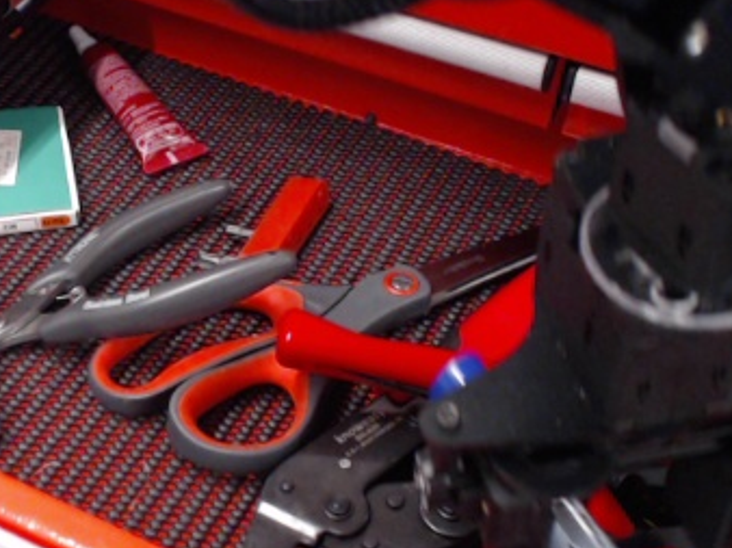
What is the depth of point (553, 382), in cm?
28.9
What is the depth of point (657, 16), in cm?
18.3
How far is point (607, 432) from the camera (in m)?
0.28
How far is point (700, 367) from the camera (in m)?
0.27
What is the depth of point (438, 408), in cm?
28.7
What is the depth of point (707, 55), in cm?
18.4
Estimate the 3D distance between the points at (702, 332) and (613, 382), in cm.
2.9
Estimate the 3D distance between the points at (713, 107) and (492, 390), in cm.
8.5
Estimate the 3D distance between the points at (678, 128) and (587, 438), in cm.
8.0
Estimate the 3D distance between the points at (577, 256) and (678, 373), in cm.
3.1
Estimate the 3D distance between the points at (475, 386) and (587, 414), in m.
0.02
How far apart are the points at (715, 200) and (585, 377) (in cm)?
7.0
